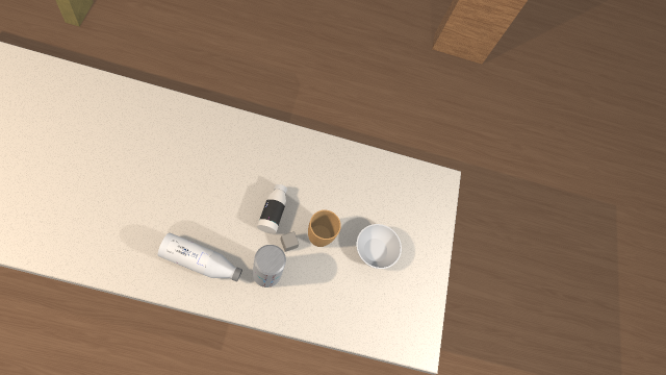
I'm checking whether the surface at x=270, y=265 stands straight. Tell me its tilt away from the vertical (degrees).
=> 90°.
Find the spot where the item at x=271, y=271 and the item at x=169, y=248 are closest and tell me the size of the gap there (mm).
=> 22mm.
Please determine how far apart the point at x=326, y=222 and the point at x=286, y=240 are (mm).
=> 108mm.
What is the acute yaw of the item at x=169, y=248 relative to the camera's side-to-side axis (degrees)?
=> 20°.
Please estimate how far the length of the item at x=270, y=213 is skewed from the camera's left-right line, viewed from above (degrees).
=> 75°.
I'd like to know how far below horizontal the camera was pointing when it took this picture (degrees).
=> 64°.
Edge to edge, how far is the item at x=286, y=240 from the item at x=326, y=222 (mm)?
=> 28mm.
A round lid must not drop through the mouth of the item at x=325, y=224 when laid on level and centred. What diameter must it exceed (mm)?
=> 66mm.
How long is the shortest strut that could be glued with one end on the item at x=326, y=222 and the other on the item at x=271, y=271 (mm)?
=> 87mm.
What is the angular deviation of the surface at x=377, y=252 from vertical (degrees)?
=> 90°.
